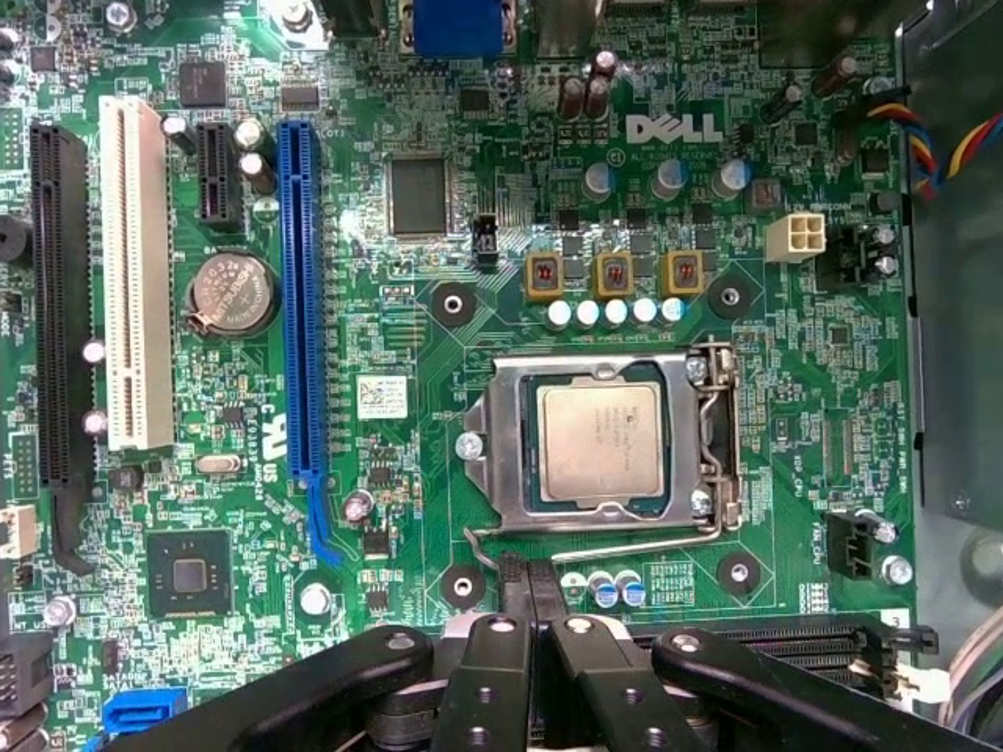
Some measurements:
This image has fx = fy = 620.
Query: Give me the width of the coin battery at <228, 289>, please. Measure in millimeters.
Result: 23 millimeters
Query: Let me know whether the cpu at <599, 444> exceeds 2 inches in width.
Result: nope
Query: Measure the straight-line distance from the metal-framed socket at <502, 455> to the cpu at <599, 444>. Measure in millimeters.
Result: 26 millimeters
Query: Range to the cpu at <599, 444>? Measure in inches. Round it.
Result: 6 inches
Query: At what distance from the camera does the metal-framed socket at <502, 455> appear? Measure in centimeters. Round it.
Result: 16 centimeters
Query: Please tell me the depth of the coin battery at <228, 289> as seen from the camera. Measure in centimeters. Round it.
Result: 16 centimeters
